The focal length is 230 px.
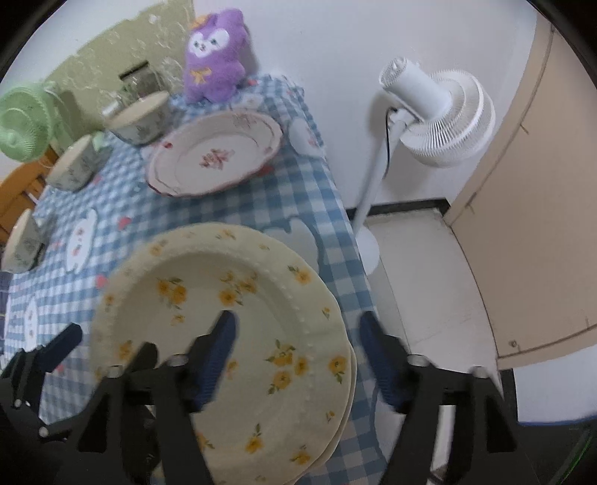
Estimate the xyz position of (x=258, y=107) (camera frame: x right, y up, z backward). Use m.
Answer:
(-0.065, 0.251, -0.327)

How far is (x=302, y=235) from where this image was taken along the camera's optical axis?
21.5cm

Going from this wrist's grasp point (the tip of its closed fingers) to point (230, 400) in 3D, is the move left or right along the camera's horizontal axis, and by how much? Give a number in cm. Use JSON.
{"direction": "left", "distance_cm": 4.9}

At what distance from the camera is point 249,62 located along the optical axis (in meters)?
0.39

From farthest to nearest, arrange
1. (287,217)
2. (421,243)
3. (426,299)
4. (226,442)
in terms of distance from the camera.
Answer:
(421,243) → (426,299) → (287,217) → (226,442)

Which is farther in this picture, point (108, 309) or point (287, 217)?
point (287, 217)

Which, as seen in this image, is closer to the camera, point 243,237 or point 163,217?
point 243,237

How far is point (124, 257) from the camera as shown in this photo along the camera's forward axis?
21.0 cm

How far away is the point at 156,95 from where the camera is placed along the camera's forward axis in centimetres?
29.4

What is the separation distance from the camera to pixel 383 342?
0.09m

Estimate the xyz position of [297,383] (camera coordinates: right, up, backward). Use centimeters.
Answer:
(0.0, -8.1, -13.1)

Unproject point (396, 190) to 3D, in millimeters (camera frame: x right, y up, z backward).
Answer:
(457, 304, -963)

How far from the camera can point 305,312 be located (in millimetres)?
143

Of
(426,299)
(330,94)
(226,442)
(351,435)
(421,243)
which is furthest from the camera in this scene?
(421,243)

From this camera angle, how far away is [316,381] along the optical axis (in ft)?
0.41

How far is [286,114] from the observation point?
30.7cm

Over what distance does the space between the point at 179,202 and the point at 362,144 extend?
657 millimetres

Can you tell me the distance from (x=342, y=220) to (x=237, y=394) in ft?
0.60

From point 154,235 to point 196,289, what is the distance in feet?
0.34

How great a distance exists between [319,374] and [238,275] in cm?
9.0

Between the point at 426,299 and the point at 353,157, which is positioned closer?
the point at 353,157

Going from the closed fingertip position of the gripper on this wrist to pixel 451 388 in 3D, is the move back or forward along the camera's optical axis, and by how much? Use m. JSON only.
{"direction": "back", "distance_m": 0.070}

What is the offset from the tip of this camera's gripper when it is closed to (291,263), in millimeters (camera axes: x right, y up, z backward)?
(-5, 31, -28)

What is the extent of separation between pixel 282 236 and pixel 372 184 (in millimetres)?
531

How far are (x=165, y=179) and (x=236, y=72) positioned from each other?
0.28m

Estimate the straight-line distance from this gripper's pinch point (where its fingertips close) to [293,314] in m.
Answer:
0.02

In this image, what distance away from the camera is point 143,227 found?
0.748 ft
